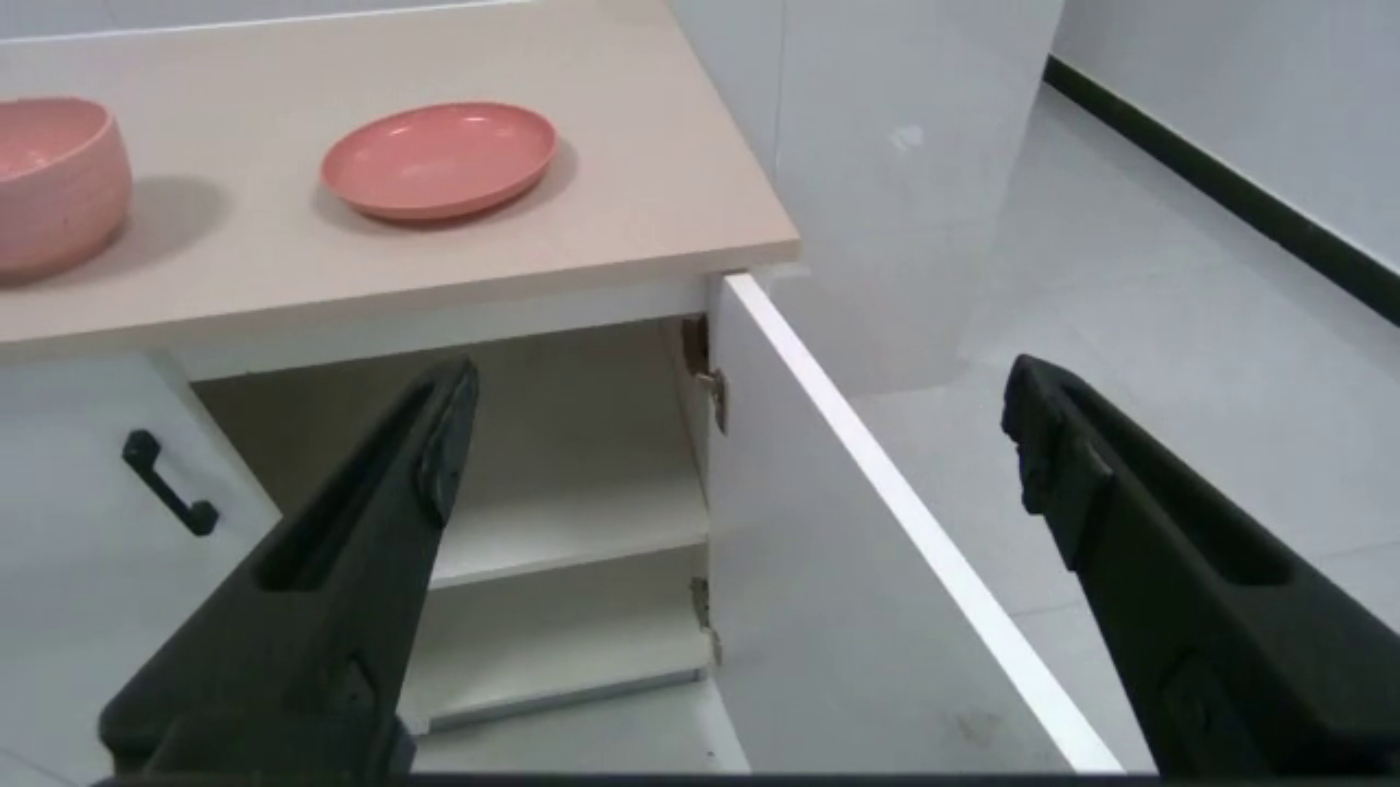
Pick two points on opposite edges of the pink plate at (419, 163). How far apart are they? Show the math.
True span ≈ 16.5 cm
Endpoints: (322, 176), (554, 147)
Span in pixels = √((554 - 322)² + (176 - 147)²) = 234 px
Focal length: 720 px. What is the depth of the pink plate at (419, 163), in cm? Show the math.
Depth = focal length · true span / span in pixels = 720 · 16.5 / 234 = 50.8 cm
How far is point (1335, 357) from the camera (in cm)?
140.5
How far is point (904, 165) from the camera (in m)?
1.12
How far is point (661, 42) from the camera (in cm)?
71.1
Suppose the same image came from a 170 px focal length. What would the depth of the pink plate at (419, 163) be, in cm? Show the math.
Depth = focal length · true span / span in pixels = 170 · 16.5 / 234 = 12.0 cm
